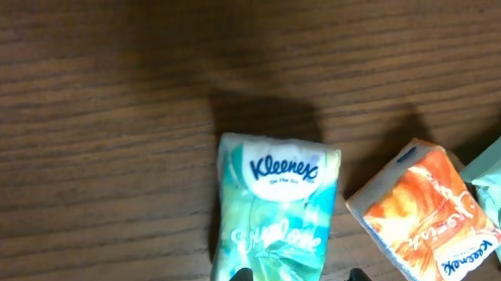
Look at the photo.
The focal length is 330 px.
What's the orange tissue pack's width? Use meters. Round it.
approx. 0.05 meters
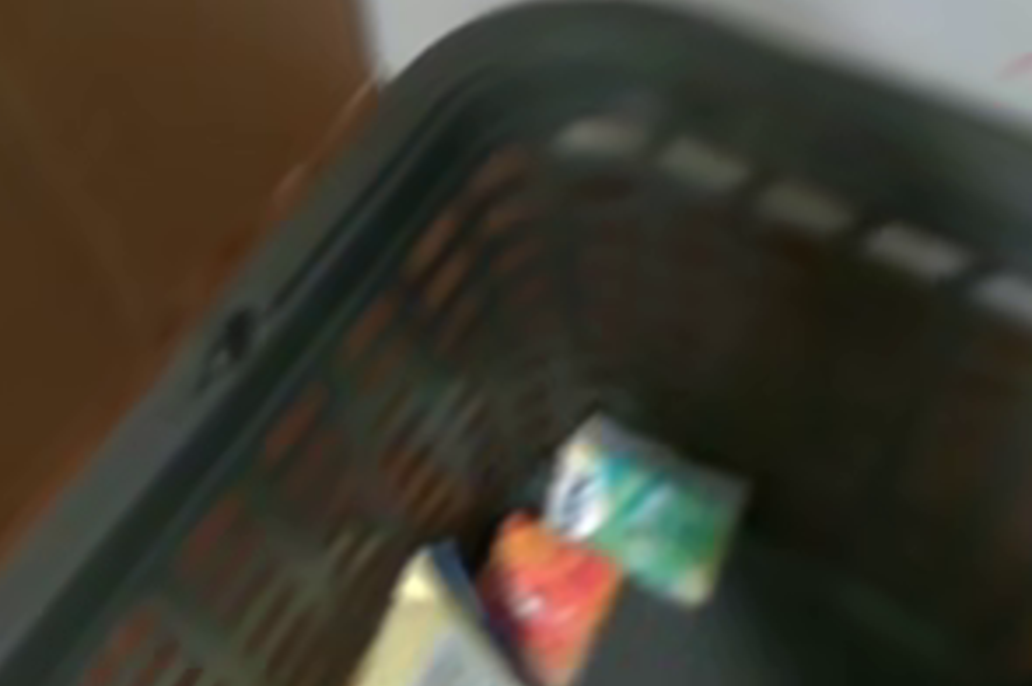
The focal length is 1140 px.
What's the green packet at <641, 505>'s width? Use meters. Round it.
approx. 0.05 meters
